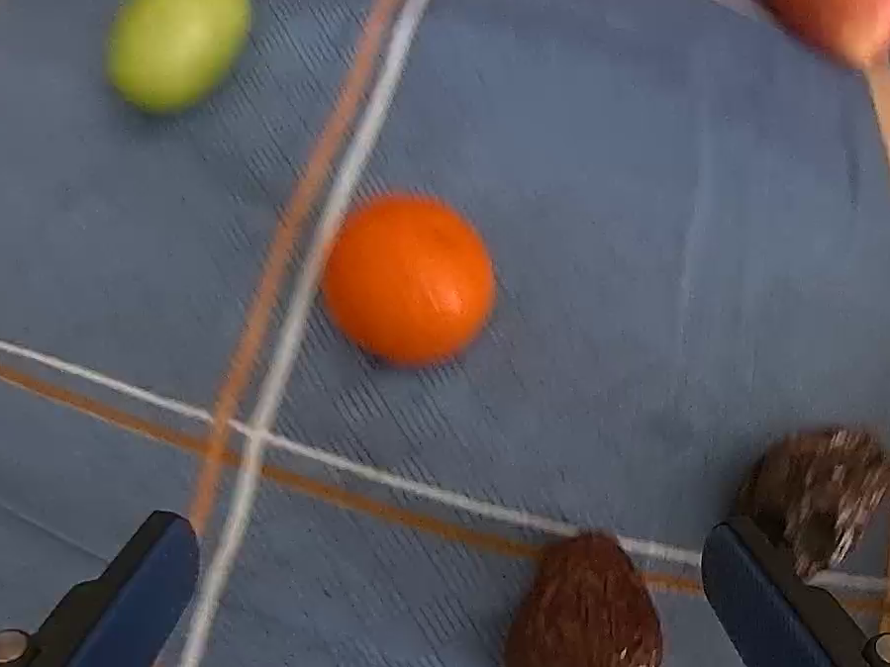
Q: If you slide a card upward over the picture from the bottom, which of the green fruit at (178, 37) or the wrinkled dark brown date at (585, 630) disappears sooner?
A: The wrinkled dark brown date
Q: To decrease the gap between the wrinkled dark brown date and the tangerine at (410, 278) by moving only the wrinkled dark brown date, do I sweep it right or left in the image?
A: Left
Q: When shrinking the frame from the left edge only, which survives the crop longest, the wrinkled dark brown date or the tangerine at (410, 278)?
A: The wrinkled dark brown date
Q: If a printer prints this photo starting from its bottom edge, which of the wrinkled dark brown date or the green fruit at (178, 37) gets printed first?
A: The wrinkled dark brown date
